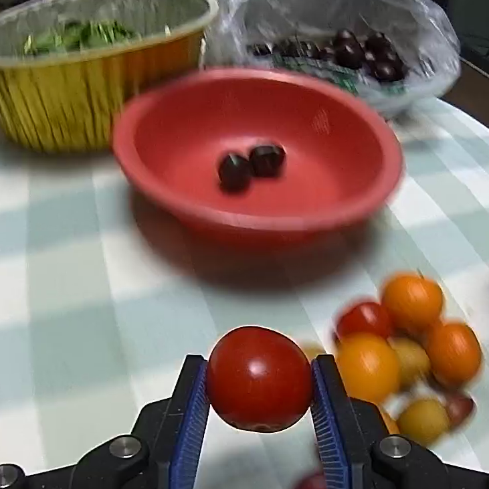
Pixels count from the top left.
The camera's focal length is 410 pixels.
Could the robot's hand more easily wrap fully around the red bowl at (172,135) than around the red tomato at (257,370)? Return JSON. -> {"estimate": "no"}
If you could just squeeze the red bowl at (172,135) through an opening, would the orange fruit at (451,343) make it through that same opening? Return JSON. -> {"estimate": "yes"}
Suppose the orange fruit at (451,343) and the dark cherry at (235,174) switched positions. On which side of the orange fruit at (451,343) would the dark cherry at (235,174) then be, left or right? Return JSON. -> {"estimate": "right"}
If this photo were mirrored left-to-right, would the orange fruit at (451,343) appear on the right or left of the dark cherry at (235,174)? Return JSON. -> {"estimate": "left"}
